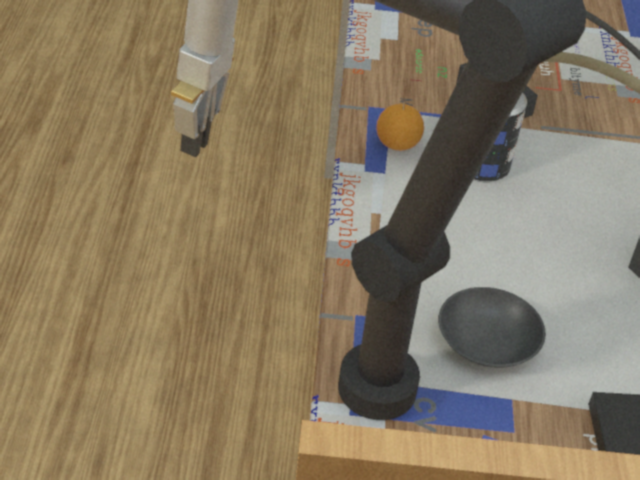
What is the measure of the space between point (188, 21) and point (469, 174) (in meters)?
0.349

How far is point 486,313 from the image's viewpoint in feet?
4.054

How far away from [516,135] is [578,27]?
1.922ft

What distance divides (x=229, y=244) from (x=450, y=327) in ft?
4.063

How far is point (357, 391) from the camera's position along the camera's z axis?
110.5 cm

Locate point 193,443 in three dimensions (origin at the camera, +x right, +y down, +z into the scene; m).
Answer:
(-0.226, 0.363, 2.013)

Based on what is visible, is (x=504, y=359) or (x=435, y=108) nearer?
(x=504, y=359)

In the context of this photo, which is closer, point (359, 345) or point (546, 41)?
point (546, 41)

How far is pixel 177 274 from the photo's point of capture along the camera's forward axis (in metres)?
2.322

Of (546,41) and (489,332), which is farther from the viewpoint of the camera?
(489,332)

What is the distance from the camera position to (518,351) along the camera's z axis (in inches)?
47.19

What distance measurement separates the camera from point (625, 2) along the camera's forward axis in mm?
1770

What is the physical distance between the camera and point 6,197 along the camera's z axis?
2.453m

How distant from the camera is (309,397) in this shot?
211.1 centimetres

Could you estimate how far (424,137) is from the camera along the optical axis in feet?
4.827

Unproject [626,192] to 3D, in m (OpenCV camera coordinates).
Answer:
(0.386, -0.060, 1.420)

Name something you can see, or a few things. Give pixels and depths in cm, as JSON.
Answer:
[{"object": "bowl", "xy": [491, 327], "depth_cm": 122.4}]

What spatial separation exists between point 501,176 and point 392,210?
0.154 metres
